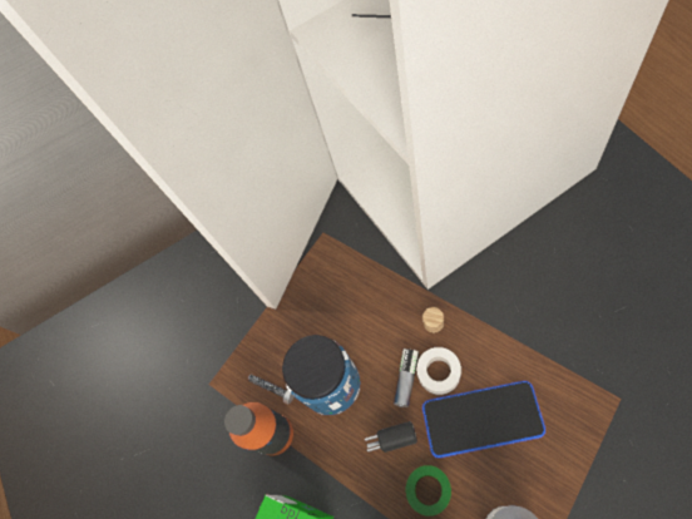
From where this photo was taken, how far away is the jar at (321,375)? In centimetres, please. approx. 61.1 cm
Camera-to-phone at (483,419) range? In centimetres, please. approx. 65.7 cm
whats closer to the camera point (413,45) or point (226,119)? point (413,45)
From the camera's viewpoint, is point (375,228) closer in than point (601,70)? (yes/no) no
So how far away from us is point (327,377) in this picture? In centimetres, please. approx. 60.9 cm
